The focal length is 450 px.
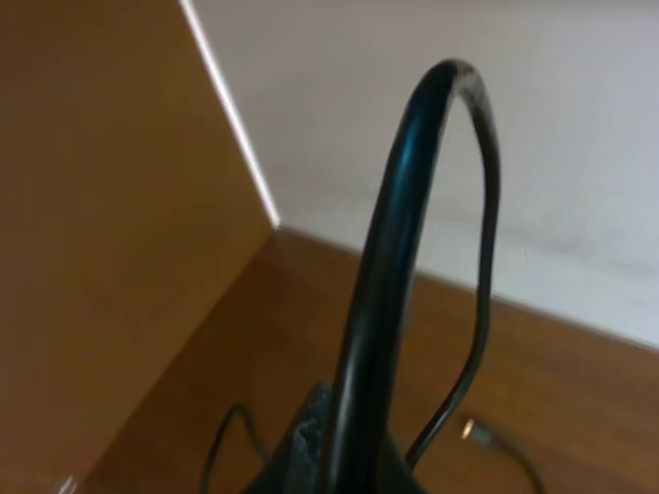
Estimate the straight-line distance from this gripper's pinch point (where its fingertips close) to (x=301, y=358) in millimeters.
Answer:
484

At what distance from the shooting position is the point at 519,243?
470 mm

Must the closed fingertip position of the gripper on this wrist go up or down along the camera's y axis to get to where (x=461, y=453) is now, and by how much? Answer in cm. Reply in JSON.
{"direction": "down", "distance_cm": 18.2}

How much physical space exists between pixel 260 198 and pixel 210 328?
198 mm

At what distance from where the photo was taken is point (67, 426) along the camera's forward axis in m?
0.483

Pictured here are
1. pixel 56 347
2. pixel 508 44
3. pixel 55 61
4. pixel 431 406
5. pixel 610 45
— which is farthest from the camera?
pixel 431 406

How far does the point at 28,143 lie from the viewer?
0.369 meters

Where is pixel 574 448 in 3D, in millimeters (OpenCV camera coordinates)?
(249, 204, 438)

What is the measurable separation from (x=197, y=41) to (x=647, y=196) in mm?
459

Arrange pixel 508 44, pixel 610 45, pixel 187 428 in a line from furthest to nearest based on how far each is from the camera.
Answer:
1. pixel 187 428
2. pixel 508 44
3. pixel 610 45

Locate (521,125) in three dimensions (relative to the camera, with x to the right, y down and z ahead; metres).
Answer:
(0.159, -0.101, 0.363)

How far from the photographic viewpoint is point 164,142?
0.485 metres

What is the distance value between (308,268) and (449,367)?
9.69 inches

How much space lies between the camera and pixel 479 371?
50.8cm

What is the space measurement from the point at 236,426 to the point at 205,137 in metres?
0.342

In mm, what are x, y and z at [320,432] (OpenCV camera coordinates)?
(-1, 29, 69)

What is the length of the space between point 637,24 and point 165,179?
0.445m

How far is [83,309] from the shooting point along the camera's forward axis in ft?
1.510

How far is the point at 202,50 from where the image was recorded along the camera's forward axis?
0.490m

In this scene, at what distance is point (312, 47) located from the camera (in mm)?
415

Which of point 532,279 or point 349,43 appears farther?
point 532,279

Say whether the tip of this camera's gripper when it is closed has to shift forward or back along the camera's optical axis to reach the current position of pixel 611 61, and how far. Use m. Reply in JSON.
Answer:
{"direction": "forward", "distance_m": 0.196}

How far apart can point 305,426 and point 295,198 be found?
0.568 metres

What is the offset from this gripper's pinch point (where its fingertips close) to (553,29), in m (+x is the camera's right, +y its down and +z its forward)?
(0.150, -0.182, 0.201)

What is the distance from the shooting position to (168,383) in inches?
22.83

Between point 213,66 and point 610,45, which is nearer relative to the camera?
point 610,45
